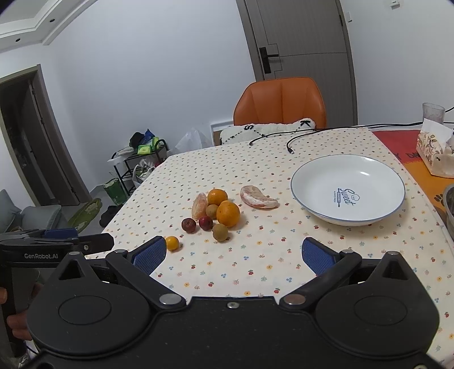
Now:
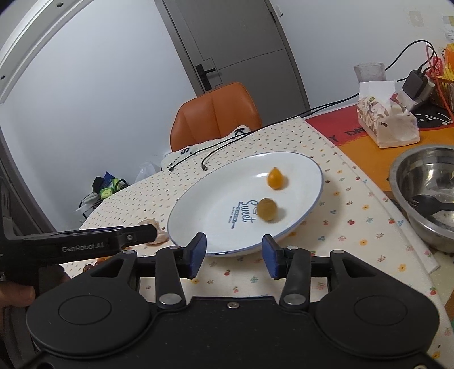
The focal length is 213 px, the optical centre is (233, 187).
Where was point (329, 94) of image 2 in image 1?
[380, 107]
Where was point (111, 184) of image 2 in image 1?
[150, 142]
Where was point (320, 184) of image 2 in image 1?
[403, 190]
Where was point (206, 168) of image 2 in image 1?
[292, 152]
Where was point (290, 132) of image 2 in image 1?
[362, 140]
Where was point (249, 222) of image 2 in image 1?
[351, 204]
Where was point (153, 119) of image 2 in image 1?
[207, 88]
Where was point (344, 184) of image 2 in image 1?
[409, 194]
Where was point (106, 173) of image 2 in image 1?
[148, 131]
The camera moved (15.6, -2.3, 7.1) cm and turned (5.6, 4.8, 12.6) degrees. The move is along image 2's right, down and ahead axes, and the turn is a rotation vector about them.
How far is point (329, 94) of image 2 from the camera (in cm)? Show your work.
Same point in image 1: (380, 107)
Lens distortion: too large to triangulate
Estimated depth: about 121.3 cm
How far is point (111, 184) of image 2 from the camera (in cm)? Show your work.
Same point in image 1: (150, 142)
Lens distortion: too large to triangulate
Estimated depth: about 181.9 cm
